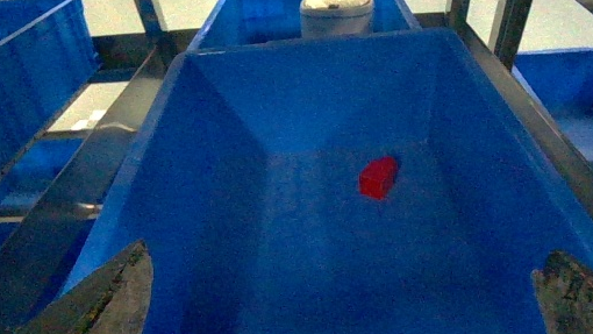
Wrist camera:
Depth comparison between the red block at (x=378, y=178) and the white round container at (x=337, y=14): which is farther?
white round container
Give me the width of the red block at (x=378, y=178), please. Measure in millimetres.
45
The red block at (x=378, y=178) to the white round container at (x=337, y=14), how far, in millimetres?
358
